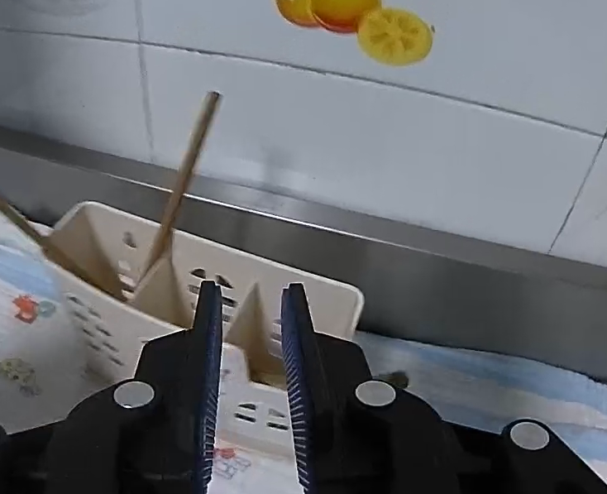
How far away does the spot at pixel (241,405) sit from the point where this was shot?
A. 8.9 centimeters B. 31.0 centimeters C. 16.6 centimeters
B. 31.0 centimeters
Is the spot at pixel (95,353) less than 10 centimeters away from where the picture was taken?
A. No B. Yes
A. No
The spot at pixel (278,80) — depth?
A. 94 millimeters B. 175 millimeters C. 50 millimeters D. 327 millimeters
D. 327 millimeters
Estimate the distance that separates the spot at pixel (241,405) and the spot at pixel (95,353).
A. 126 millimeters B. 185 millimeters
A. 126 millimeters
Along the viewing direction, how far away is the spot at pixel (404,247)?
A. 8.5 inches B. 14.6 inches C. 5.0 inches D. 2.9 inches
B. 14.6 inches
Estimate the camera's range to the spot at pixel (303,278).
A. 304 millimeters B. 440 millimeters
A. 304 millimeters
